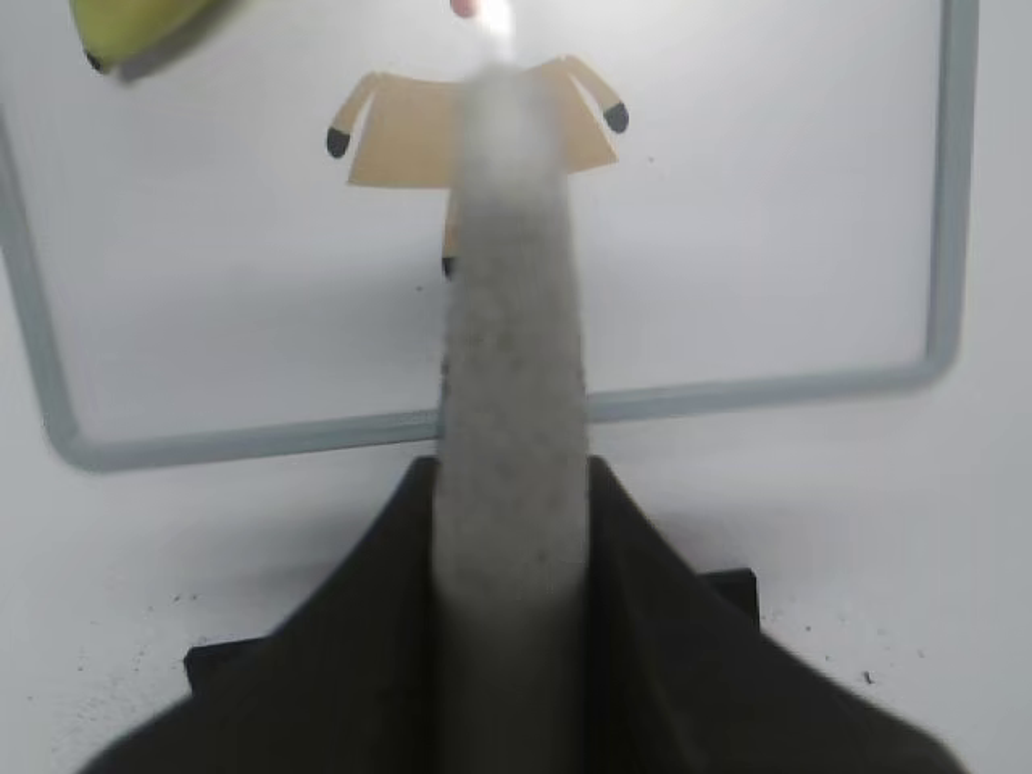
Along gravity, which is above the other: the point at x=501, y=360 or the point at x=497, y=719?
the point at x=497, y=719

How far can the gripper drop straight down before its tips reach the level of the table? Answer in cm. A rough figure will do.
8cm

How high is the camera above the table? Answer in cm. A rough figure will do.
19cm

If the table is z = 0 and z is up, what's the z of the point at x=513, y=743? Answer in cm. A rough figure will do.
12cm

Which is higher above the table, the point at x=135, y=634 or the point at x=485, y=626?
the point at x=485, y=626

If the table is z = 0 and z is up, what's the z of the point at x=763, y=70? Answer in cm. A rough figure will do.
0cm

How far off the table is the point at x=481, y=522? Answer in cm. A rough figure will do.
11cm

